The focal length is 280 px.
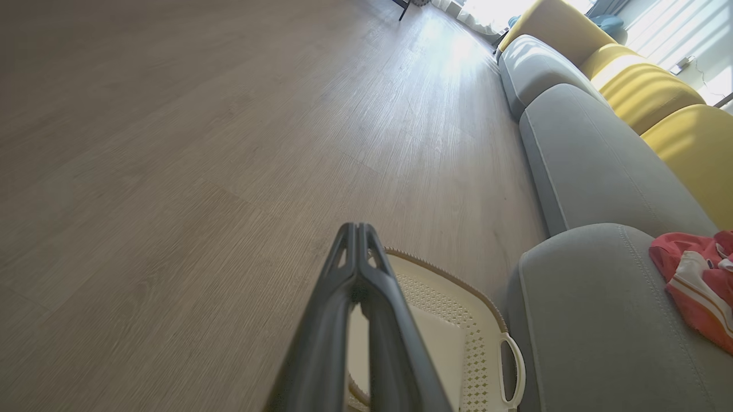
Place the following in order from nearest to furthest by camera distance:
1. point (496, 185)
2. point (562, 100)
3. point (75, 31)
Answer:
point (75, 31)
point (496, 185)
point (562, 100)

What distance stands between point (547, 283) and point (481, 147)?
84.1cm

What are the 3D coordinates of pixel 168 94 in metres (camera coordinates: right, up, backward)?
(-0.491, 0.260, -0.689)

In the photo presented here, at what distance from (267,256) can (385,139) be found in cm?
60.3

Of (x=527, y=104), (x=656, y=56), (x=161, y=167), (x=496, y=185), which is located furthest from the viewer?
(x=656, y=56)

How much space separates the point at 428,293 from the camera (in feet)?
1.72

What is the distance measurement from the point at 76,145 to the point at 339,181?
0.54 meters

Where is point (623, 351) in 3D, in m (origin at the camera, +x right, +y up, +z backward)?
(0.396, -0.236, -0.404)

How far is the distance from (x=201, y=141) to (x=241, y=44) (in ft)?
1.73

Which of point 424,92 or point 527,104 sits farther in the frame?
point 527,104

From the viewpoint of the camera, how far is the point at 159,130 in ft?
2.01

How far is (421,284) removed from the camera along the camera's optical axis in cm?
51.7

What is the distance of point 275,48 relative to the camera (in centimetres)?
104.3

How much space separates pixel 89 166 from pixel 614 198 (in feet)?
4.30

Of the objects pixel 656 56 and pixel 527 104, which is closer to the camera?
pixel 527 104

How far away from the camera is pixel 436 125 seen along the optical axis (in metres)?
1.23

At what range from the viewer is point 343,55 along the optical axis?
1273mm

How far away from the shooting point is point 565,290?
1.764 ft

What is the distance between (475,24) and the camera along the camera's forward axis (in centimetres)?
328.3

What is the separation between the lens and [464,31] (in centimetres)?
303.5

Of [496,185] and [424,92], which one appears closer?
[496,185]

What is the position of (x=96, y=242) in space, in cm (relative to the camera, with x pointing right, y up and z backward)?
(-42.8, -7.3, -43.2)

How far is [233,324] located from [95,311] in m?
0.19
